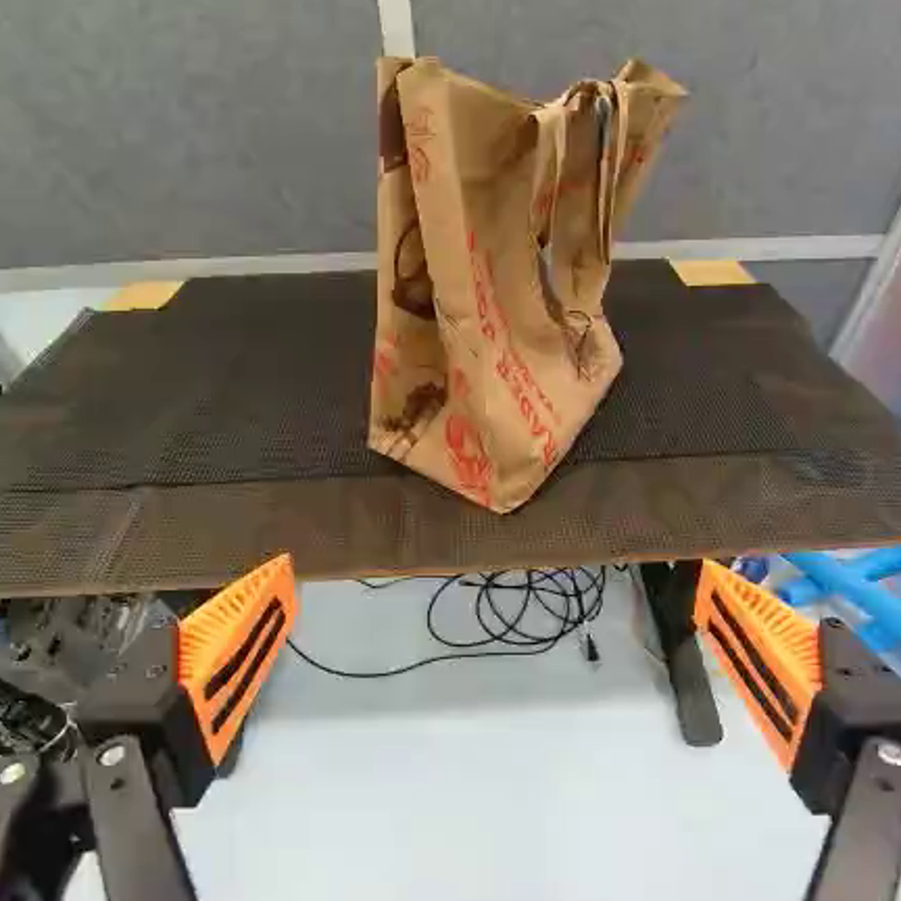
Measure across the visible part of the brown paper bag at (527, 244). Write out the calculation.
Physical span ≈ 30.3 cm
Endpoints: (521, 502), (531, 103)
Span in the image = √((531 - 521)² + (502 - 103)²) = 399 px
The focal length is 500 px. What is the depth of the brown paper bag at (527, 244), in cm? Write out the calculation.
Depth = focal length · physical span / span in the image = 500 · 30.3 / 399 = 38.0 cm
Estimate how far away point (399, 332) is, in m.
0.407
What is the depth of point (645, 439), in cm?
56.0
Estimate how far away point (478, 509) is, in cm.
48.6
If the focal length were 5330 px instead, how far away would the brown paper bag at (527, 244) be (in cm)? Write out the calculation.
Depth = focal length · physical span / span in the image = 5330 · 30.3 / 399 = 404.8 cm
